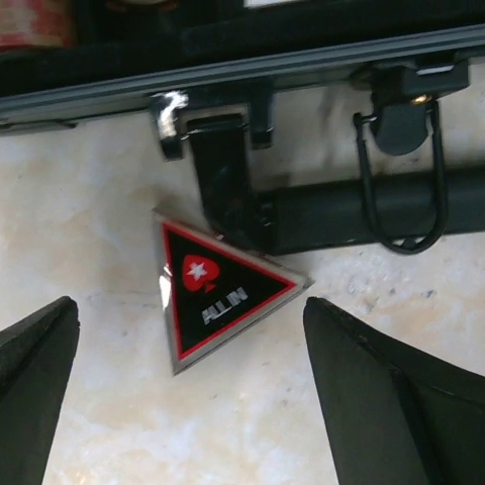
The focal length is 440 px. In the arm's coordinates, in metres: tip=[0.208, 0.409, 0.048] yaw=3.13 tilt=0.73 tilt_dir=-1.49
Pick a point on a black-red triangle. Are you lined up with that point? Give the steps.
Black-red triangle: pixel (215, 307)
Going straight down, the gripper lands at: (201, 286)
Error right in the picture: about 0.006 m
Error up in the picture: about -0.009 m
Picture right, in the arm's axes = (cos(yaw), sin(yaw)) = (cos(3.13), sin(3.13)) = (-1.000, 0.012)
Picture up, in the arm's axes = (-sin(yaw), cos(yaw)) = (-0.012, -1.000)
Move = error right * picture right + error up * picture up = 0.006 * (-1.000, 0.012) + (-0.009) * (-0.012, -1.000) = (-0.006, 0.009) m
Goal = tip + move = (0.208, 0.409) + (-0.006, 0.009) = (0.202, 0.418) m
Length of the move = sqrt((-0.006)^2 + 0.009^2) = 0.011 m
Lined up (within 0.02 m)? 0.011 < 0.02, so yes
